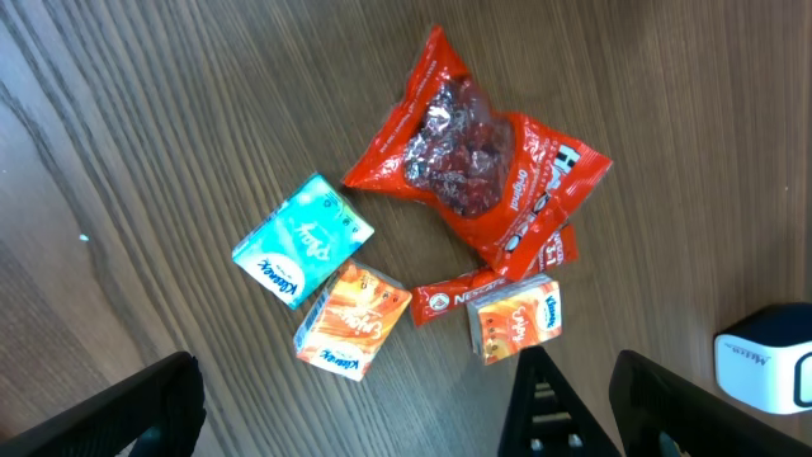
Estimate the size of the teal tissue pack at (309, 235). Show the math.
True span ≈ 7.2 cm
Opposite edges: (260, 282), (346, 201)
Span in pixels = √((346 − 260)² + (282 − 201)²) = 118 px
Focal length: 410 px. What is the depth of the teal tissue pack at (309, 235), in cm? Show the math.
Depth = focal length × true span ÷ span in pixels = 410 × 7.2 ÷ 118 = 25.0 cm
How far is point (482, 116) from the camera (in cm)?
26.6
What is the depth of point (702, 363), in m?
0.45
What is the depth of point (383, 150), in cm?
25.2
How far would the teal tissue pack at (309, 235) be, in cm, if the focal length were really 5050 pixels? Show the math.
Depth = focal length × true span ÷ span in pixels = 5050 × 7.2 ÷ 118 = 308.1 cm
